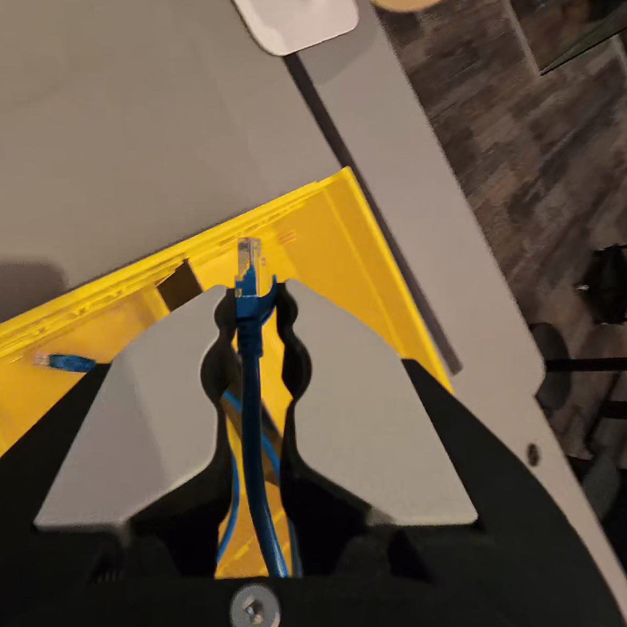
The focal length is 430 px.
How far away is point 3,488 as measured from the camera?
0.206ft

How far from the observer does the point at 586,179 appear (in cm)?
263.4

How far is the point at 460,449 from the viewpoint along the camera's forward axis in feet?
0.26

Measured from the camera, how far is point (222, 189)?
375mm

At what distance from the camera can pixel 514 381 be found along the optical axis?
61.8 cm

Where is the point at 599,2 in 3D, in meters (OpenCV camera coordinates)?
(1.748, -1.941, 2.932)

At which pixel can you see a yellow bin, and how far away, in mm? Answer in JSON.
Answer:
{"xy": [352, 246], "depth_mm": 355}

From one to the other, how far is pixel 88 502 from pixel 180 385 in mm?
29

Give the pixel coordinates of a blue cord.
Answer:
(250, 334)

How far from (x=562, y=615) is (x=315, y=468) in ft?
0.12

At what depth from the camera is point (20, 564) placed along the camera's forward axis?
0.05 meters

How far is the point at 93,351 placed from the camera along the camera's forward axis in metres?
0.29

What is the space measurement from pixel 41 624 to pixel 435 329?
513mm

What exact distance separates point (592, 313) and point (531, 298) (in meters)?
0.58

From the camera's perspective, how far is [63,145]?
0.973 ft

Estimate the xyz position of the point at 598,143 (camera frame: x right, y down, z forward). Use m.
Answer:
(1.673, -1.020, 2.814)
